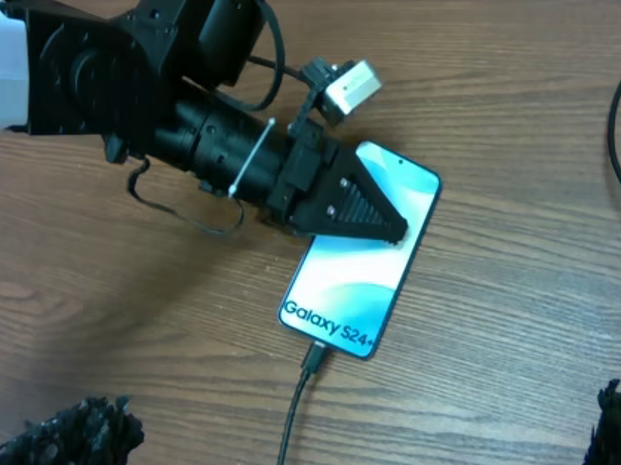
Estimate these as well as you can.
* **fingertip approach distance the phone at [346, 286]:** 24.7 centimetres
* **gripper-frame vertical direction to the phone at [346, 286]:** down
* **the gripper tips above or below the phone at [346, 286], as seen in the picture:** below
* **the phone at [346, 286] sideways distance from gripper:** 1.5 centimetres left
